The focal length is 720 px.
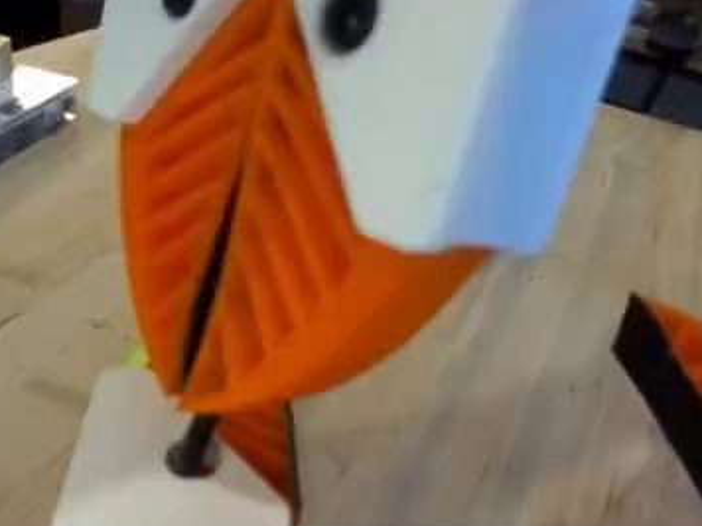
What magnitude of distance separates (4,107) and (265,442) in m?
0.507

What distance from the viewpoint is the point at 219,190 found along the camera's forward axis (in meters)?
0.148

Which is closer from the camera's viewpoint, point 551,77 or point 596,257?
point 551,77

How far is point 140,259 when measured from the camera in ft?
0.518

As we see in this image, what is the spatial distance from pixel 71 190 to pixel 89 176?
0.087 feet

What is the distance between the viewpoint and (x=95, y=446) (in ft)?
0.404

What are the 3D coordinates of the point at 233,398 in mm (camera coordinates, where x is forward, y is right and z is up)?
(138, -23, -27)

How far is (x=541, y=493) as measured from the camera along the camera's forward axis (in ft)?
1.219

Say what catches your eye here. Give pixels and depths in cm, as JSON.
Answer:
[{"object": "small dark screw", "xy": [190, 452], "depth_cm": 12.5}]

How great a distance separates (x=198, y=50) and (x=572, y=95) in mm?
75

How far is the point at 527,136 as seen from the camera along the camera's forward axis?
0.108 meters

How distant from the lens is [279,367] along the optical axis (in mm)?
130

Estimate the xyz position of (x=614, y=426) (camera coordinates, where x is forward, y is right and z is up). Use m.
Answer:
(0.425, 0.150, -0.094)

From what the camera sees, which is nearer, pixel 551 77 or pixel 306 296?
pixel 551 77

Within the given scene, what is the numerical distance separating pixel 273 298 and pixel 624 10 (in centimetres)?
7.3

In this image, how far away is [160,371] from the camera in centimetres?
15.6

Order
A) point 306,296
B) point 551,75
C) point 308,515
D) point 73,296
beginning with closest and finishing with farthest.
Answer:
point 551,75, point 306,296, point 308,515, point 73,296

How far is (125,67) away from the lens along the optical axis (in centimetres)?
15.5
